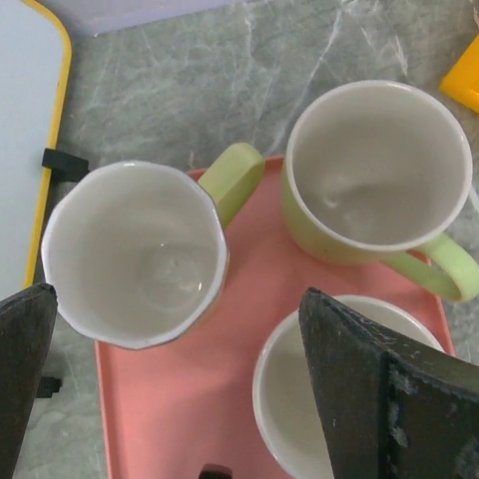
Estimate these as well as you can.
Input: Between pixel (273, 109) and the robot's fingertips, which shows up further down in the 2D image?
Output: the robot's fingertips
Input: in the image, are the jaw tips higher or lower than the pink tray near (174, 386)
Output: higher
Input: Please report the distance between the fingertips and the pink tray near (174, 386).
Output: ~15.5 centimetres
